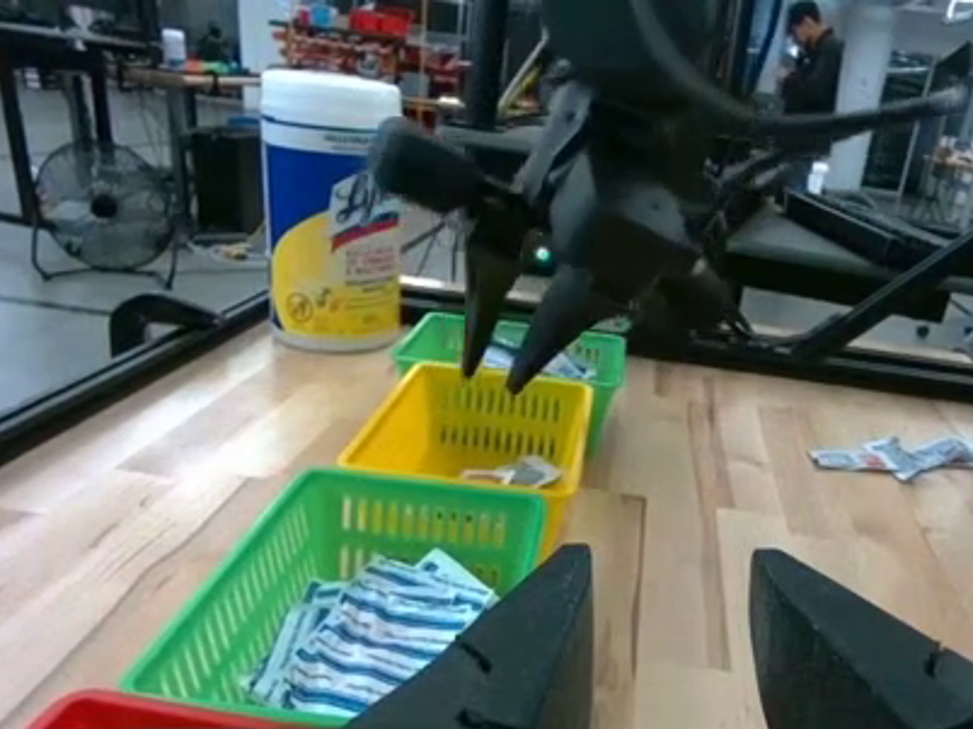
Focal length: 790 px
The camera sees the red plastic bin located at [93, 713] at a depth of 23 cm.
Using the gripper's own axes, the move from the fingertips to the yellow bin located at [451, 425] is 11 cm to the left, 11 cm down and 39 cm forward.
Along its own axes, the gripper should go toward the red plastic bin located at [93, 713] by 16 cm to the left and 10 cm down.
